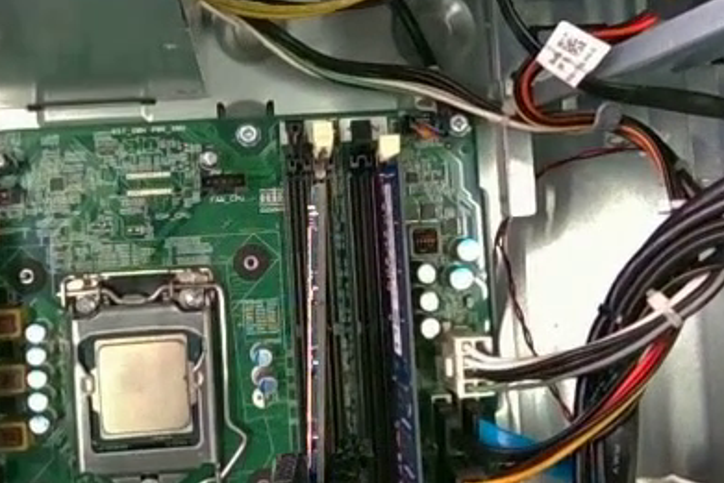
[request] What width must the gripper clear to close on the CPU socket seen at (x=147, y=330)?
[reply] 4.6 centimeters
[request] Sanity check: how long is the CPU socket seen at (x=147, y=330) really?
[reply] 6.7 centimeters
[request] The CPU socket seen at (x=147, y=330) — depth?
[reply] 24.1 centimeters
